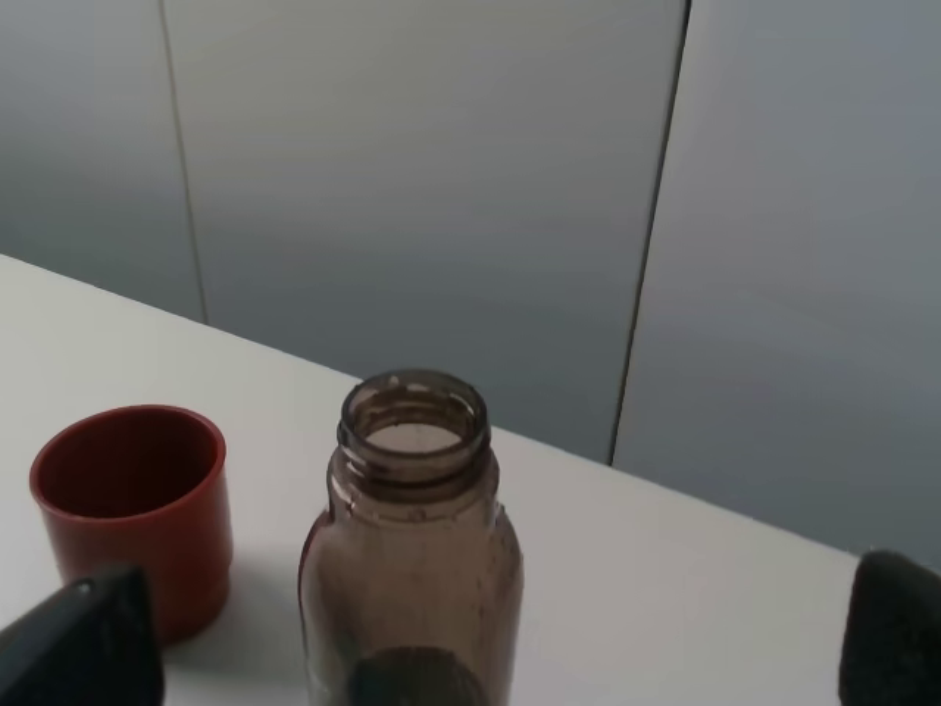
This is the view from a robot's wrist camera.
From the tips of the fingers, how far forward along the approach axis is the red cup?
28.9 centimetres
how much left or right till im lined up with the red cup
left 16.4 centimetres
How far away from the viewer does the bottle sit?
24.1 centimetres
What lateral offset separates the bottle from the gripper's fingertips?
left 1.7 centimetres
